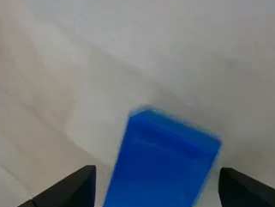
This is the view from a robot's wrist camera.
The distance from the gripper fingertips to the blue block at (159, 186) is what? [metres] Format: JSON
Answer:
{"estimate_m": 0.006}
